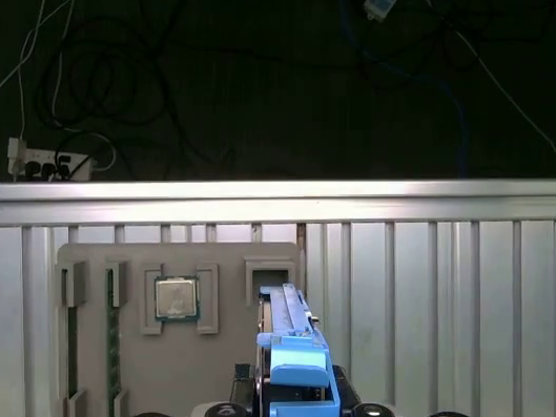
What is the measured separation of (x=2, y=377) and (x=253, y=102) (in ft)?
3.202

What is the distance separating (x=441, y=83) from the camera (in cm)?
123.5

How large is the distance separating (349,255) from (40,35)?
121.4 cm

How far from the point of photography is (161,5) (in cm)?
118.1

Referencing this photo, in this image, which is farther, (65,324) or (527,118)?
(527,118)

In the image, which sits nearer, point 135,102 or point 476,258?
point 476,258

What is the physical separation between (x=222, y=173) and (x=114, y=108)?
14.13 inches

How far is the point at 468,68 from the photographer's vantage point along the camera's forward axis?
4.069 feet

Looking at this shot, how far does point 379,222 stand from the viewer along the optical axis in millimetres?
375

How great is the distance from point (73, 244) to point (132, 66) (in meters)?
0.968

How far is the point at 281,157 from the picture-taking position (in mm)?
1202

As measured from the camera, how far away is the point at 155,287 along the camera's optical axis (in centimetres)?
34.1

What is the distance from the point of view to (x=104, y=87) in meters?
1.177

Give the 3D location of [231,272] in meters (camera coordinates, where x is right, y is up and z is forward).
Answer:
(-0.040, -0.055, 0.356)

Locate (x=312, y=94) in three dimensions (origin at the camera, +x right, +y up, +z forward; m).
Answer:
(0.099, 0.330, 1.209)

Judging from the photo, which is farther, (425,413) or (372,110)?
(372,110)

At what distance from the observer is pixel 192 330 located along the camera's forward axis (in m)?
0.352
